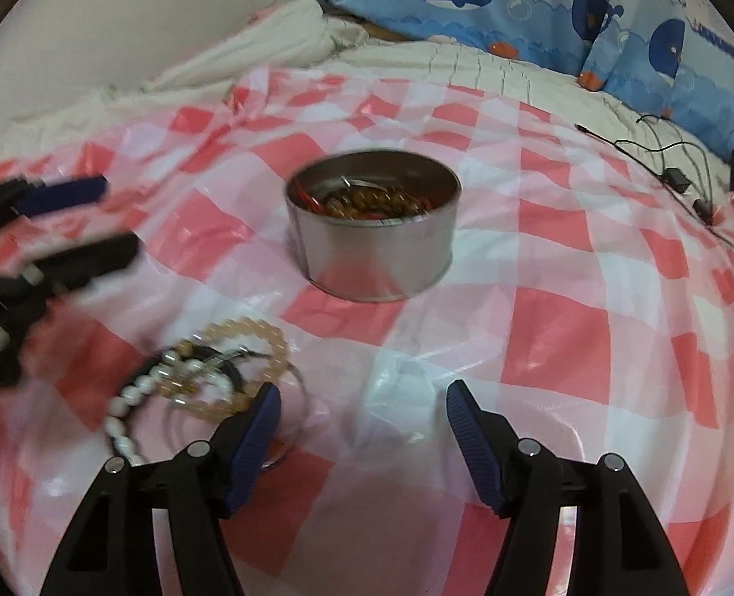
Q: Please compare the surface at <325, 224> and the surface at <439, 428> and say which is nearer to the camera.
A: The surface at <439, 428>
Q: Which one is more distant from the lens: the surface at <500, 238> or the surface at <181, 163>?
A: The surface at <181, 163>
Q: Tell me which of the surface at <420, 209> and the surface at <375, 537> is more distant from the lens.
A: The surface at <420, 209>
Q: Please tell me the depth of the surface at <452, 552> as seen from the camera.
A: 3.1 inches
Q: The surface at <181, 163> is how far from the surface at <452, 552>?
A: 13.7 inches
